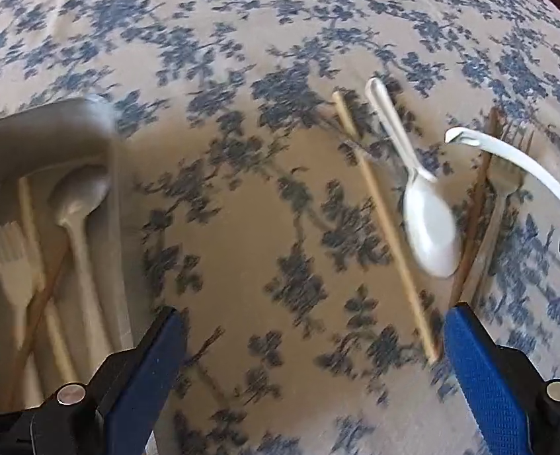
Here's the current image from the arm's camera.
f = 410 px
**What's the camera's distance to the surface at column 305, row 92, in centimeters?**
28.5 centimeters

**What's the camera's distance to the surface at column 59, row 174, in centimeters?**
23.8 centimeters

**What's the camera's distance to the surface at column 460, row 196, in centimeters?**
24.8 centimeters

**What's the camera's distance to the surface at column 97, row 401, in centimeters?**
7.8 centimeters

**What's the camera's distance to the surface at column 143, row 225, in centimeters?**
22.9 centimeters

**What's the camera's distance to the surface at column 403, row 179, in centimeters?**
25.2 centimeters

